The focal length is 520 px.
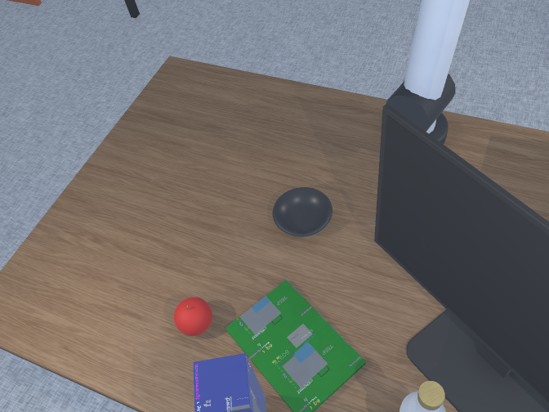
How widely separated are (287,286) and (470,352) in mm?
331

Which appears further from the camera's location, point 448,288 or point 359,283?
point 359,283

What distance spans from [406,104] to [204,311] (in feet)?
1.816

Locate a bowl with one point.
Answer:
(302, 212)

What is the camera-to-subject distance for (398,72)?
2420 mm

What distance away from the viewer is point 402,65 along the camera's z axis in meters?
2.442

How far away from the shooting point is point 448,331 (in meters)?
0.882

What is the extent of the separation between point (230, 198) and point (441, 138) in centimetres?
46.3

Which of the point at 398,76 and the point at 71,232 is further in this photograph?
the point at 398,76

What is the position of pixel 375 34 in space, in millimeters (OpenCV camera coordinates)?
(501, -850, 2597)

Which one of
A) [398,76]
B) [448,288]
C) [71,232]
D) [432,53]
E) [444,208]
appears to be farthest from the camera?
[398,76]

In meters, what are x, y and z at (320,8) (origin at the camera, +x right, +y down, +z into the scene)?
(0.245, -1.046, 2.776)

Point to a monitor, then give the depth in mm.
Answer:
[505, 289], 664 mm

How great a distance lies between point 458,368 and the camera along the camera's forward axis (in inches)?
33.27

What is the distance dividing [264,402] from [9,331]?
51.5cm

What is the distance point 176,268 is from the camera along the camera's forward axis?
3.384 feet

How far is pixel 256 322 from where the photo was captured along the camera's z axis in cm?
93.4

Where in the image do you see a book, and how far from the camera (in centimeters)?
(295,348), 89.8 centimeters

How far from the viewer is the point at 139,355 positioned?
0.936 m

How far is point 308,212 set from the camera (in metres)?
1.066
